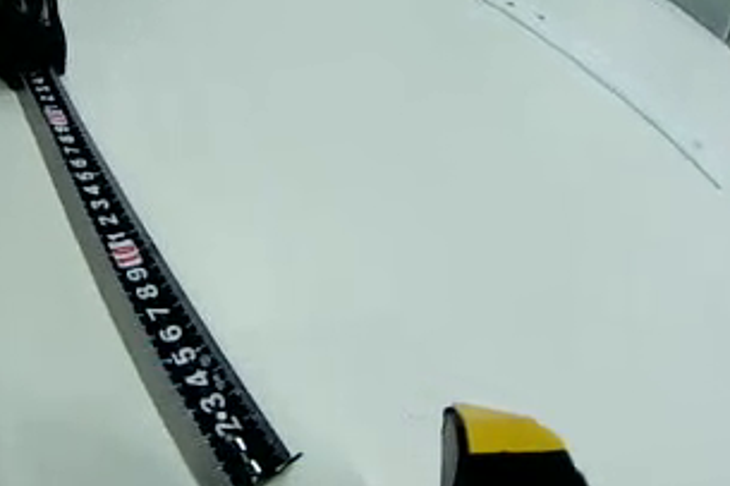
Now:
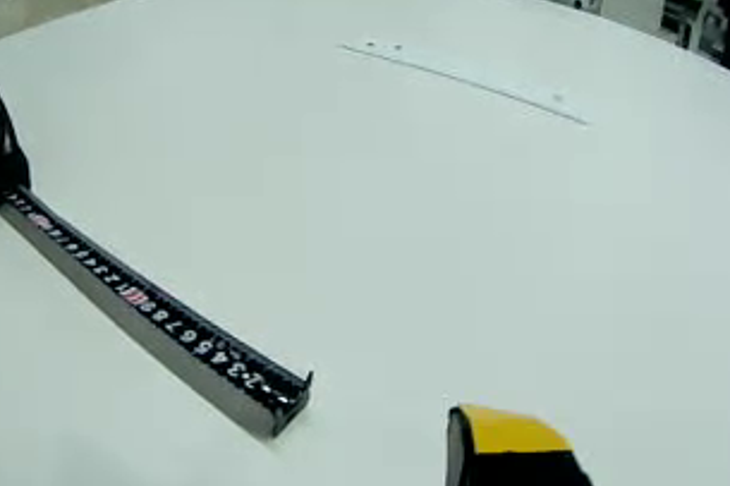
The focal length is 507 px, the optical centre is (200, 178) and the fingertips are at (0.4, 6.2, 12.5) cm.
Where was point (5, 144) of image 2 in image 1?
[43, 17]
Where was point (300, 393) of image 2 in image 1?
[278, 467]
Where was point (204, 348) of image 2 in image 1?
[184, 358]
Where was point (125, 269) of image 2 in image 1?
[128, 210]
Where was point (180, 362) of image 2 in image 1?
[148, 368]
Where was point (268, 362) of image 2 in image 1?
[253, 408]
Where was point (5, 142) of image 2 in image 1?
[43, 15]
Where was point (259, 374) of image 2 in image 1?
[238, 421]
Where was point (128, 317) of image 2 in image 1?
[107, 279]
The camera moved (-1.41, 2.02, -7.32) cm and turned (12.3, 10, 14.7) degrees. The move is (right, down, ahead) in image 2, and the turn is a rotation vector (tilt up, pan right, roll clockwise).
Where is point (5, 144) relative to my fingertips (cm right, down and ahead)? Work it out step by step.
Same point in image 1: (43, 17)
Lens distortion: significant, but it mostly cancels in the depth
Without the rotation = (43, 17) rotated by (-12.3, -10, -14.7) degrees = (-76, 180)
Disparity in x = -76 - 5 = -81 px
Pixels from centre = -76 - 200 = -276 px
Depth = (focal length * move right - pixels from centre * move ahead) / disparity = (507 * (-1.41) - (-276) * (-7.32)) / (-81) = (-714.87 - 2020.32) / (-81) = -2735.19 / (-81) = 33.8 cm
Right of the camera: about -13.7 cm
Down from the camera: about -2.4 cm
Offset = (right, down, depth) - fingertips = (-13.7, -2.4, 33.8) - (0.4, 6.2, 12.5) = (-14.1, -8.6, 21.3) cm
Between the fingers? no
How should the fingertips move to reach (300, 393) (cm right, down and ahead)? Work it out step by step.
Same point in image 1: (278, 467)
Lens distortion: significant, but it mostly cancels in the depth
Without the rotation = (278, 467) rotated by (-12.3, -10, -14.7) degrees = (290, 598)
Disparity in y = 598 - 393 = 205 px
Pixels from centre = 598 - 178 = 420 px
Depth = (focal length * move down - pixels from centre * move ahead) / disparity = (507 * 2.02 - 420 * (-7.32)) / 205 = (1024.14 - (-3074.4)) / 205 = 4098.54 / 205 = 20.0 cm
Right of the camera: about 4.3 cm
Down from the camera: about 9.2 cm
Offset = (right, down, depth) - fingertips = (4.3, 9.2, 20.0) - (0.4, 6.2, 12.5) = (3.9, 3.0, 7.5) cm
Between the fingers? no
